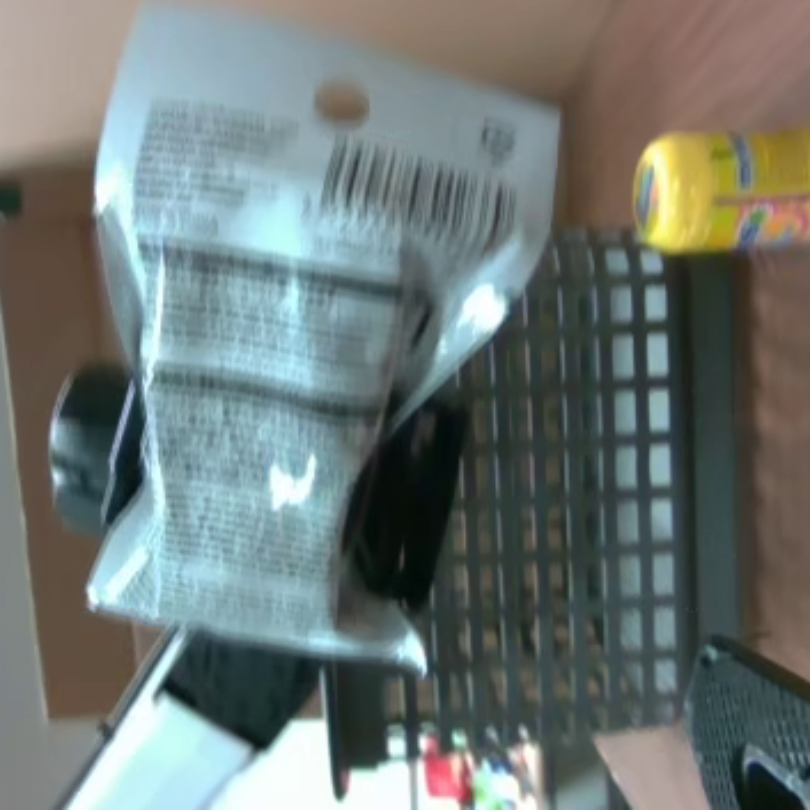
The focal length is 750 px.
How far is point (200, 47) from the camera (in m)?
0.125
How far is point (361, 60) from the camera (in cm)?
12.8
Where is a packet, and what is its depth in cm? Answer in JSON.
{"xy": [324, 180], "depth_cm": 12.1}
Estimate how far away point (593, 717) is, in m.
0.495
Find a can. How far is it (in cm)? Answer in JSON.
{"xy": [733, 189], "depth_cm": 33.8}
